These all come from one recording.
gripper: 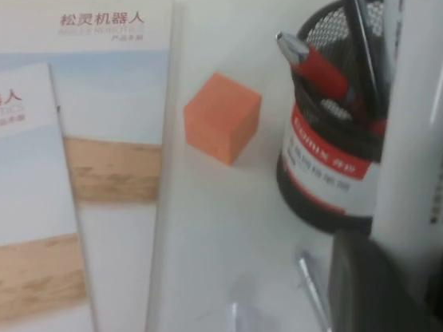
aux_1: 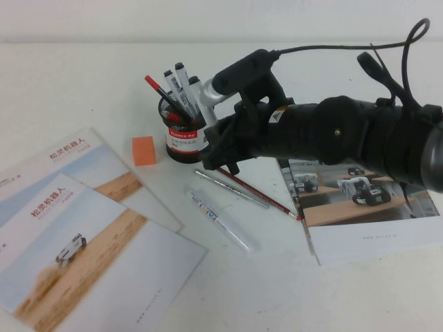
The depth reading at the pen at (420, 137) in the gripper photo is 9 cm.
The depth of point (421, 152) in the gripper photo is 9 cm.
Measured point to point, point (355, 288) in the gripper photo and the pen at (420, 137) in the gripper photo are 3 cm apart.
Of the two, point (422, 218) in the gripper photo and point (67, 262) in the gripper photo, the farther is point (67, 262) in the gripper photo.
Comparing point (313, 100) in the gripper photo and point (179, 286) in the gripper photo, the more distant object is point (179, 286) in the gripper photo.
